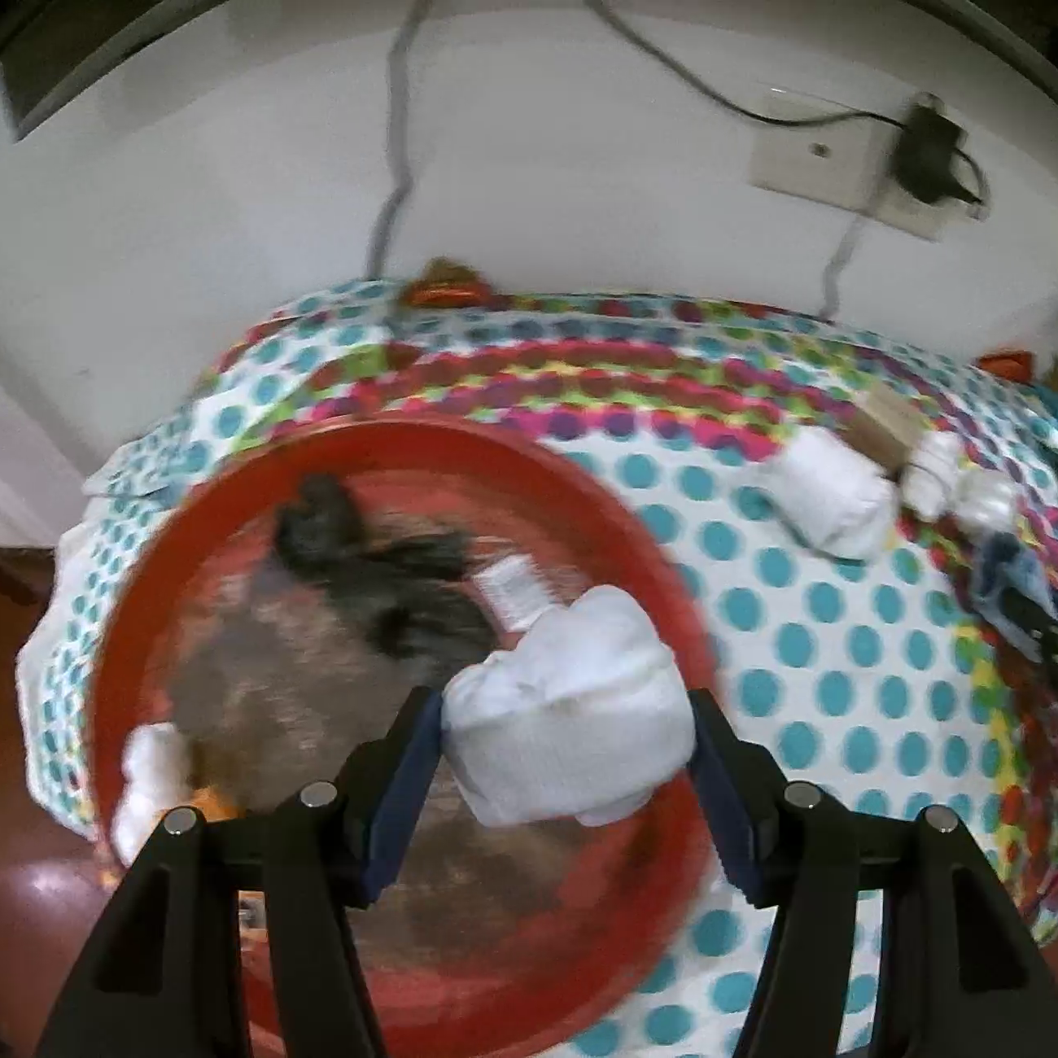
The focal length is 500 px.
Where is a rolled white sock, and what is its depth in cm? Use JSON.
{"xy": [569, 717], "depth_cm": 10.1}
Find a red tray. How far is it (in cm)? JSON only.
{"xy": [162, 570], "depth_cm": 22.5}
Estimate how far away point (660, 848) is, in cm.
18.7
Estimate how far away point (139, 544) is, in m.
0.42
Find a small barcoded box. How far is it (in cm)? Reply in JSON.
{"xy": [512, 587], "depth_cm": 21.6}
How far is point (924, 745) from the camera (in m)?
0.21
